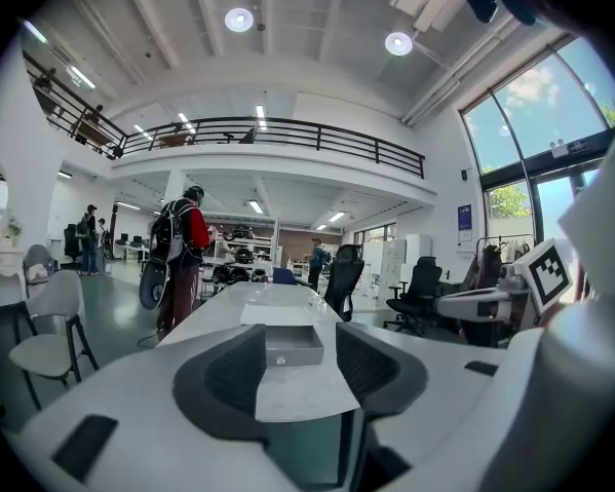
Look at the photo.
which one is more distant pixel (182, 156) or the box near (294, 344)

Pixel (182, 156)

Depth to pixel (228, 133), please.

2.58 meters

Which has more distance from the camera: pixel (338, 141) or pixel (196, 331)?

Pixel (338, 141)

